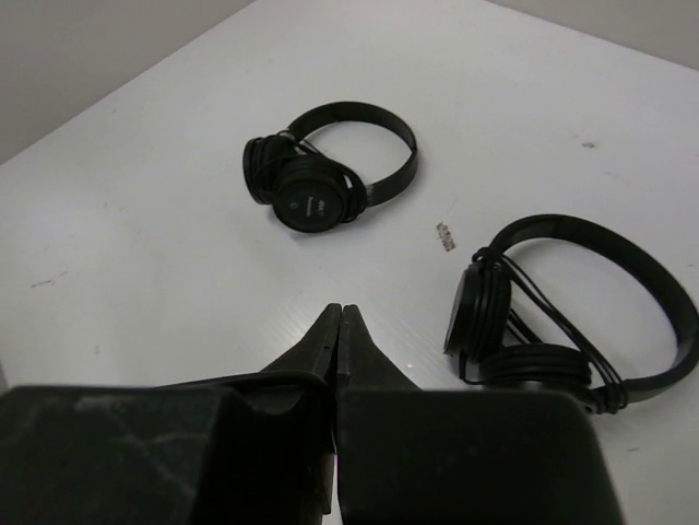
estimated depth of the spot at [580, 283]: 333 millimeters.
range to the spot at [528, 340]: 313 millimeters.
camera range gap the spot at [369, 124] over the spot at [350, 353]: 381 millimeters.
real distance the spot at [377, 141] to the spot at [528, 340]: 259 millimeters.
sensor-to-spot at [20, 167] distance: 576 millimeters.
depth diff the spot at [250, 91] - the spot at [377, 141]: 97 millimeters.
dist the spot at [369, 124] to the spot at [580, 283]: 275 millimeters.
